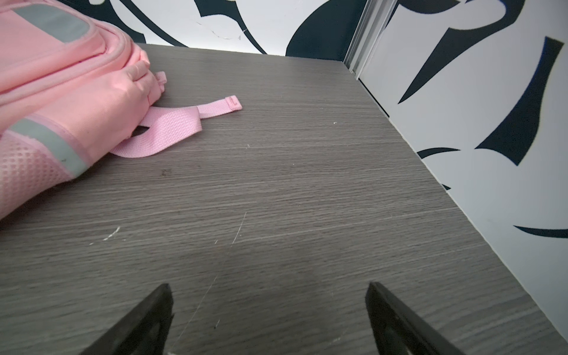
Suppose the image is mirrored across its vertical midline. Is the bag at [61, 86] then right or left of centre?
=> right
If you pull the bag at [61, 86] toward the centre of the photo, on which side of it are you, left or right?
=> right
